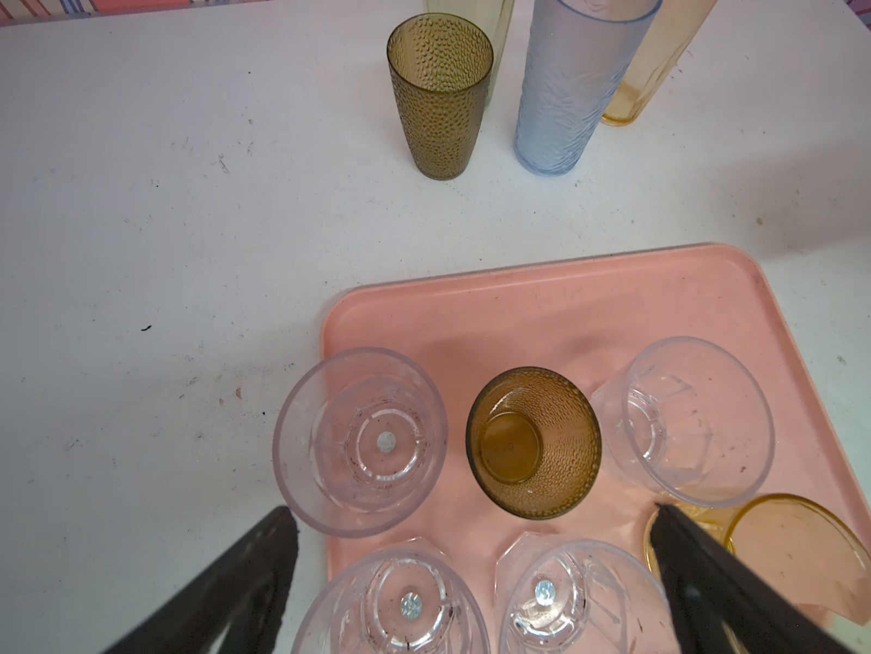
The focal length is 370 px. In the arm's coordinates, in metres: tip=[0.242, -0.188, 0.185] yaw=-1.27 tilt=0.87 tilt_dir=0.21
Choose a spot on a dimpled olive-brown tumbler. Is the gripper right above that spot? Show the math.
Dimpled olive-brown tumbler: pixel (439, 50)
Where the gripper would land: (444, 504)
Gap right in the image ≈ -0.014 m
Gap up in the image ≈ 0.314 m
Image right, in the arm's axes = (cos(yaw), sin(yaw)) = (cos(-1.27), sin(-1.27)) = (0.296, -0.955)
Image up, in the arm's axes = (-sin(yaw), cos(yaw)) = (0.955, 0.296)
Move = gap right * image right + gap up * image up = -0.014 * (0.296, -0.955) + 0.314 * (0.955, 0.296) = (0.296, 0.106) m
New position = tip + move = (0.242, -0.188) + (0.296, 0.106) = (0.538, -0.082) m
Length of the move = sqrt(0.296^2 + 0.106^2) = 0.314 m
Lined up (within 0.02 m)? 0.314 >= 0.02, so no
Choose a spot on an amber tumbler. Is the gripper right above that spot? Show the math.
Amber tumbler: pixel (533, 432)
Where the gripper would land: (444, 504)
Gap right in the image ≈ 0.065 m
Gap up in the image ≈ 0.045 m
Image right, in the arm's axes = (cos(yaw), sin(yaw)) = (cos(-1.27), sin(-1.27)) = (0.296, -0.955)
Image up, in the arm's axes = (-sin(yaw), cos(yaw)) = (0.955, 0.296)
Move = gap right * image right + gap up * image up = 0.065 * (0.296, -0.955) + 0.045 * (0.955, 0.296) = (0.062, -0.049) m
New position = tip + move = (0.242, -0.188) + (0.062, -0.049) = (0.304, -0.237) m
Length of the move = sqrt(0.062^2 + (-0.049)^2) = 0.079 m
Lined up (within 0.02 m)? 0.079 >= 0.02, so no
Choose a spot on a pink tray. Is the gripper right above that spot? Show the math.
Pink tray: pixel (570, 316)
Where the gripper would land: (444, 504)
Gap right in the image ≈ 0.103 m
Gap up in the image ≈ 0.132 m
Image right, in the arm's axes = (cos(yaw), sin(yaw)) = (cos(-1.27), sin(-1.27)) = (0.296, -0.955)
Image up, in the arm's axes = (-sin(yaw), cos(yaw)) = (0.955, 0.296)
Move = gap right * image right + gap up * image up = 0.103 * (0.296, -0.955) + 0.132 * (0.955, 0.296) = (0.157, -0.059) m
New position = tip + move = (0.242, -0.188) + (0.157, -0.059) = (0.399, -0.247) m
Length of the move = sqrt(0.157^2 + (-0.059)^2) = 0.168 m
Lined up (within 0.02 m)? 0.168 >= 0.02, so no
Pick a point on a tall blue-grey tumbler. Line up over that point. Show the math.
Tall blue-grey tumbler: pixel (584, 37)
Where the gripper would land: (444, 504)
Gap right in the image ≈ 0.078 m
Gap up in the image ≈ 0.256 m
Image right, in the arm's axes = (cos(yaw), sin(yaw)) = (cos(-1.27), sin(-1.27)) = (0.296, -0.955)
Image up, in the arm's axes = (-sin(yaw), cos(yaw)) = (0.955, 0.296)
Move = gap right * image right + gap up * image up = 0.078 * (0.296, -0.955) + 0.256 * (0.955, 0.296) = (0.268, 0.001) m
New position = tip + move = (0.242, -0.188) + (0.268, 0.001) = (0.510, -0.187) m
Length of the move = sqrt(0.268^2 + 0.001^2) = 0.268 m
Already lined up (within 0.02 m)? 0.268 >= 0.02, so no
